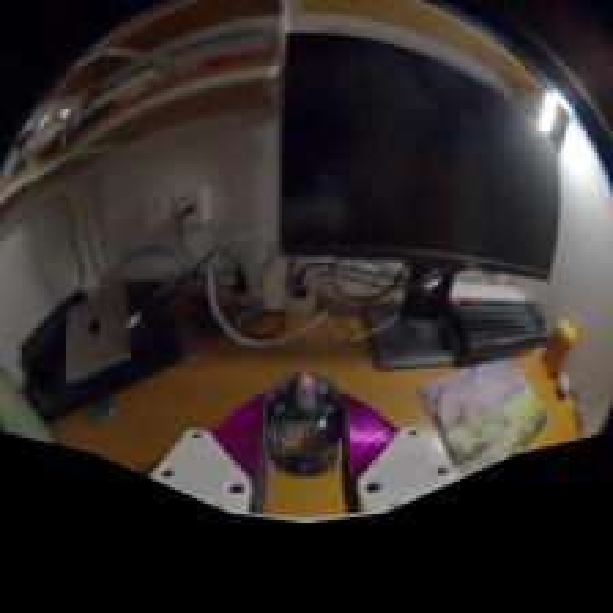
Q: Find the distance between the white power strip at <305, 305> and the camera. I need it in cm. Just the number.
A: 49.7
